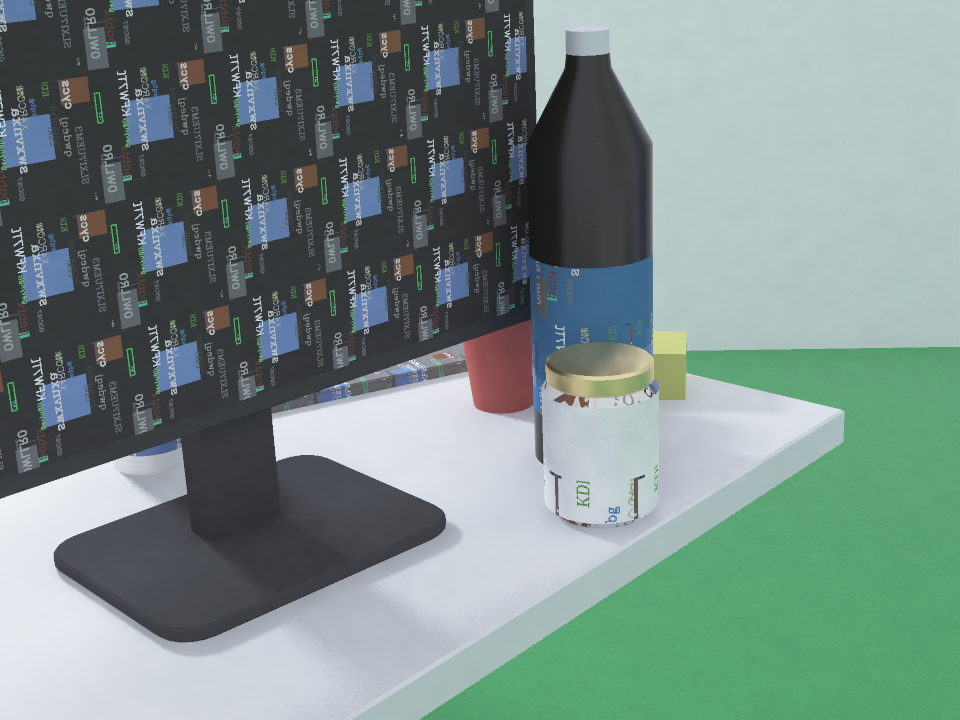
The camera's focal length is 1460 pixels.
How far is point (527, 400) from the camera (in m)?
1.176
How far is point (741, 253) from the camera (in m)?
3.911
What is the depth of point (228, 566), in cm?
91.8
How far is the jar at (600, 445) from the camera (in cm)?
97.9
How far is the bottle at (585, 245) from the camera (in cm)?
102.1
